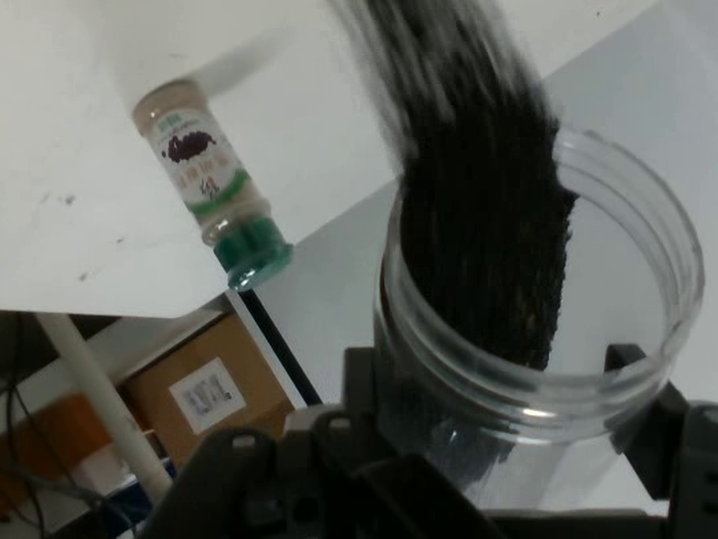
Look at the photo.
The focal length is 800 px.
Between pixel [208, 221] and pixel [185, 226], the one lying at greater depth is pixel [185, 226].
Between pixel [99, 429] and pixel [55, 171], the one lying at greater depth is pixel [99, 429].
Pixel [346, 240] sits 107.6 cm from the camera.
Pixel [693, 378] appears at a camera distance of 98.4 cm.
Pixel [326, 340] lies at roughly 108.5 cm from the camera.
